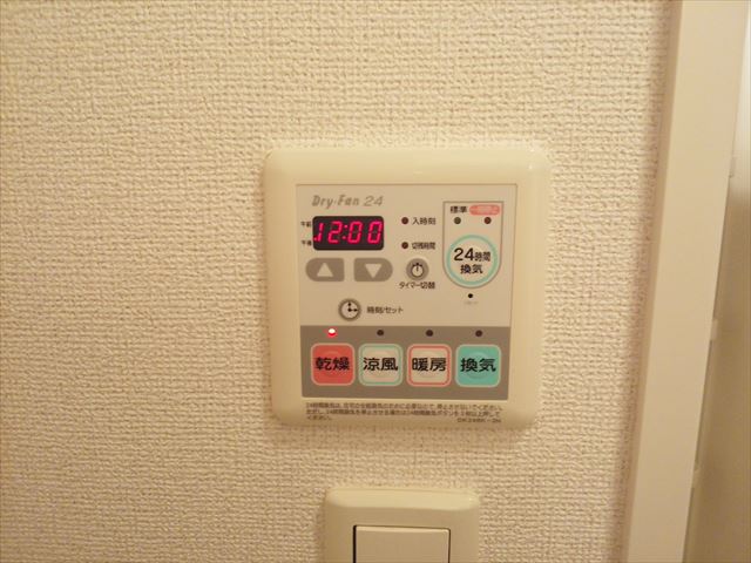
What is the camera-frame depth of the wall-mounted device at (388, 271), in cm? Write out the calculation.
Edge pixels: (266, 284), (543, 284)
True size across the line of sight ≈ 11.5 cm
Size in pixels = 543 − 266 = 277 px
Focal length ≈ 590 px
Depth = focal length × true size ÷ size in pixels = 590 × 11.5 ÷ 277 = 24.5 cm
